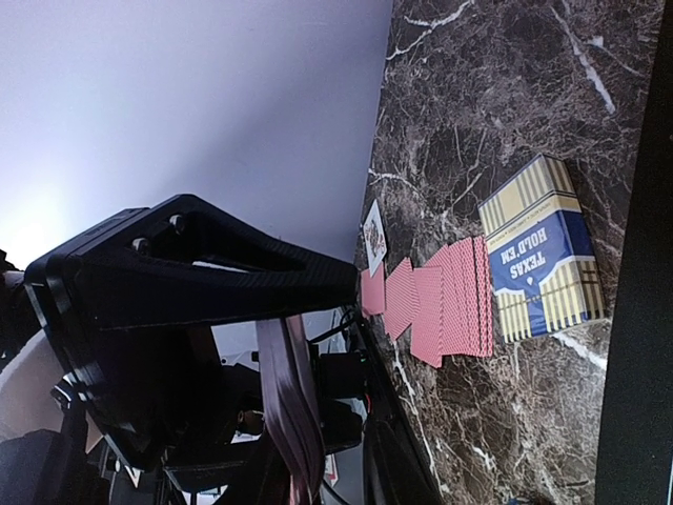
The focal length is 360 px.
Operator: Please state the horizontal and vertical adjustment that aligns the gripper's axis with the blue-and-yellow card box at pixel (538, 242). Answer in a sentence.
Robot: Move 0.11 m right and 0.02 m up.
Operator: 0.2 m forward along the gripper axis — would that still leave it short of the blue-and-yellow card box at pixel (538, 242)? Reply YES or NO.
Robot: NO
